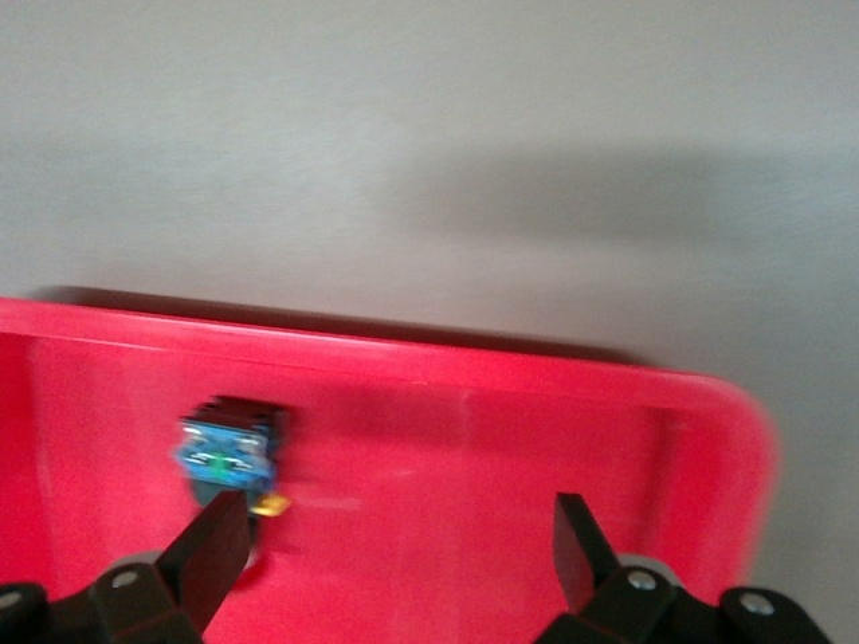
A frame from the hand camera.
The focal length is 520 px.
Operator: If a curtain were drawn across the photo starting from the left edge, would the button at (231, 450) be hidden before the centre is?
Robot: yes
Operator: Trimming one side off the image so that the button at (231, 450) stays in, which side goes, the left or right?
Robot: right
